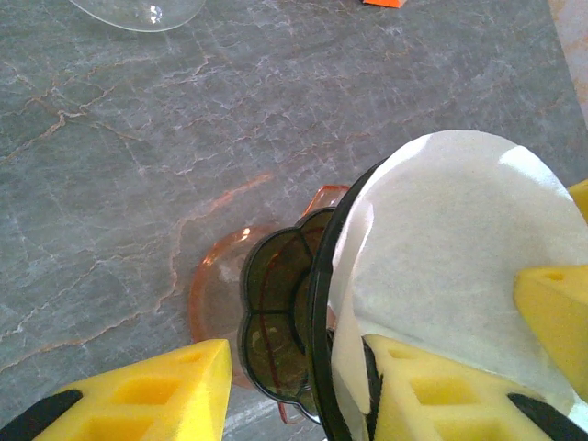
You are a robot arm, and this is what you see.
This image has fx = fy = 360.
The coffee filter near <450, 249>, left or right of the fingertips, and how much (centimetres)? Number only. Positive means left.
-5.2
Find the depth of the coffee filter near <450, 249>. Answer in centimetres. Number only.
12.1
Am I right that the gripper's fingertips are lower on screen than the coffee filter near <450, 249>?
yes
